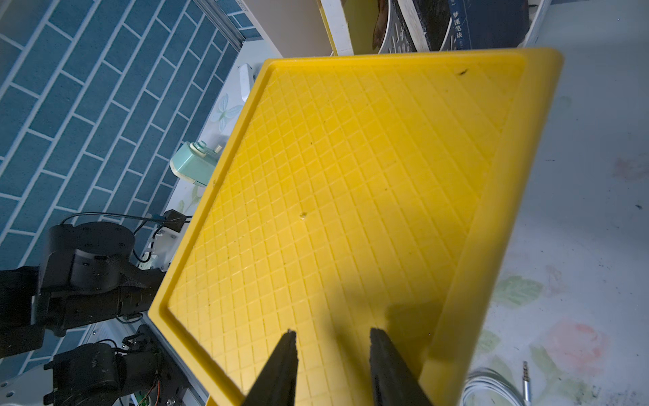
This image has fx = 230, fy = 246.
I need to know which is nearer the camera, pixel (453, 275) or pixel (346, 66).
It's pixel (453, 275).

What's the depth to pixel (516, 320) in inches?
Approximately 9.7 inches.

How far does pixel (420, 91) lie from the point of view of this shot in inches?
It's roughly 4.7 inches from the lens.

If I'm looking through this camera, how far away is pixel (378, 310) in inches?
It's about 4.0 inches away.

Pixel (458, 78) or pixel (273, 390), which one's closer?
It looks like pixel (273, 390) is nearer.

distance pixel (516, 320) and pixel (273, 390)
(Unit: inches)
It's about 11.6 inches.

